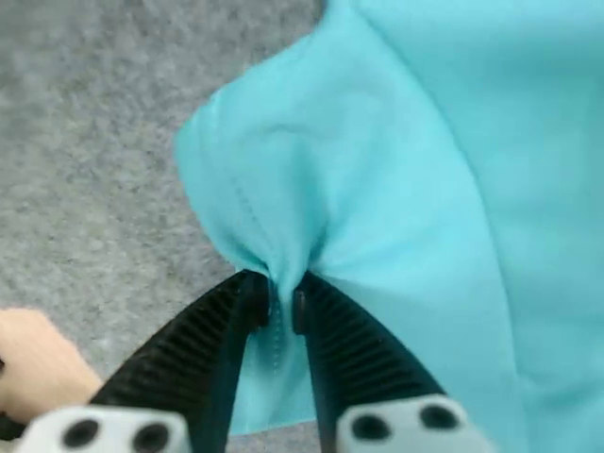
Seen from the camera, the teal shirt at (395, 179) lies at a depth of one hundred one millimetres.
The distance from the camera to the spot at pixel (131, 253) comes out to one hundred twenty-one millimetres.
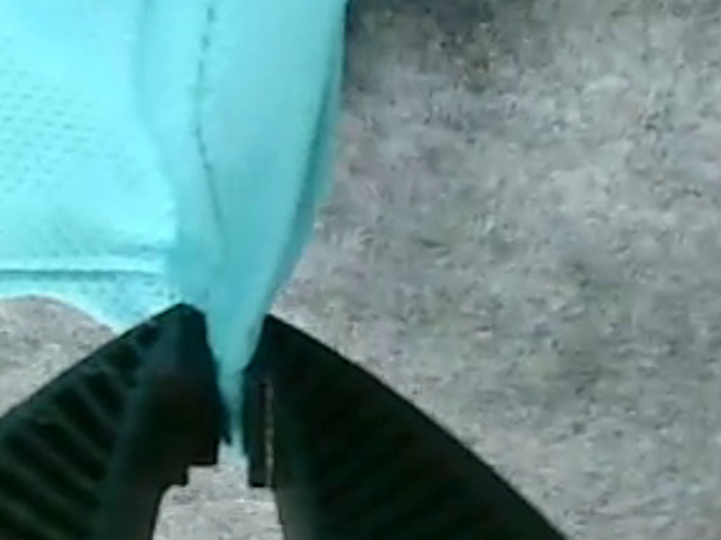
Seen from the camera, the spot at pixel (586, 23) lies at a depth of one hundred forty-six millimetres.
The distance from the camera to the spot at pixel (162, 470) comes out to one hundred fifteen millimetres.
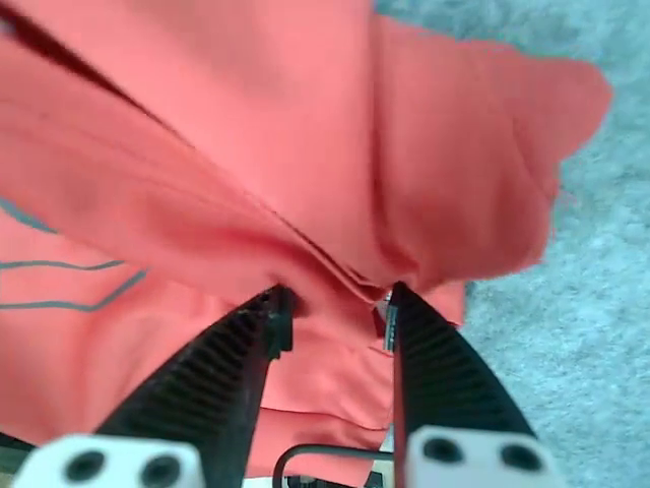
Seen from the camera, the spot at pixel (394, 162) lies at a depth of one hundred seven millimetres.
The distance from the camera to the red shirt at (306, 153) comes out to one hundred nine millimetres.
